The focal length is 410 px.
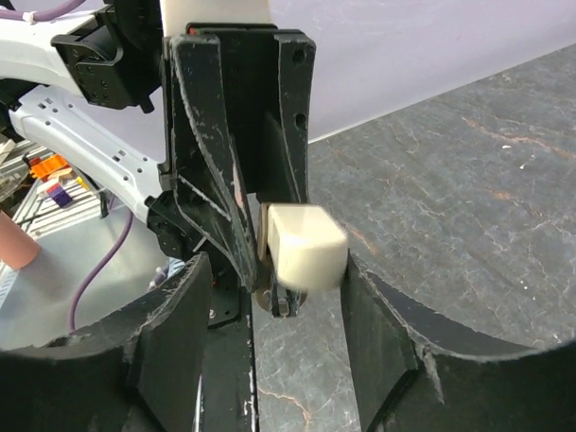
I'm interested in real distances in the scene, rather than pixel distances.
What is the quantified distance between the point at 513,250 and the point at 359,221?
184 mm

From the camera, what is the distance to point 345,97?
76.9 centimetres

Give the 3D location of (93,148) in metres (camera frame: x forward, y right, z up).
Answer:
(0.464, -0.224, 0.077)

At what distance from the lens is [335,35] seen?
27.23 inches

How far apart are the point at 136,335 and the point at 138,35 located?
0.266 m

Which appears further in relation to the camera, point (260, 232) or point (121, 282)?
point (121, 282)

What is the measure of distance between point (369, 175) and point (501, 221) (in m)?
0.199

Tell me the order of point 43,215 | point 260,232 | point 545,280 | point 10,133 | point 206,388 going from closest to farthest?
1. point 260,232
2. point 545,280
3. point 206,388
4. point 10,133
5. point 43,215

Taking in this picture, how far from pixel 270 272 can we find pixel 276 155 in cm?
6.4

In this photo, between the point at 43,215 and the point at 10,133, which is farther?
the point at 43,215

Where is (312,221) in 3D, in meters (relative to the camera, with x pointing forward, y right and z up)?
(0.144, 0.009, -0.002)

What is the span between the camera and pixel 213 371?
45.9cm

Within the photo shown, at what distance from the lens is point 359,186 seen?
600 millimetres

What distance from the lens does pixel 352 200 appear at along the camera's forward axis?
0.585 m

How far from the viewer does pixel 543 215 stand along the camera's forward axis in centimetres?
45.8

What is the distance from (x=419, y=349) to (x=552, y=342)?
0.374m

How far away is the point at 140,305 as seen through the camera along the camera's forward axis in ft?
0.310

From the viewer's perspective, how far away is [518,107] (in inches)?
23.70

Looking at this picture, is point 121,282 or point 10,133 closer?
point 10,133

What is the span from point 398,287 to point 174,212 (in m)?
0.266

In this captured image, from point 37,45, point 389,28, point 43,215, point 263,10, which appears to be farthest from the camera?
point 43,215

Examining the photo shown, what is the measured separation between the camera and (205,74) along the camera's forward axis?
18.8cm

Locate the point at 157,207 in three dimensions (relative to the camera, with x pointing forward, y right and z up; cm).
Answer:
(46.0, -14.8, 1.0)
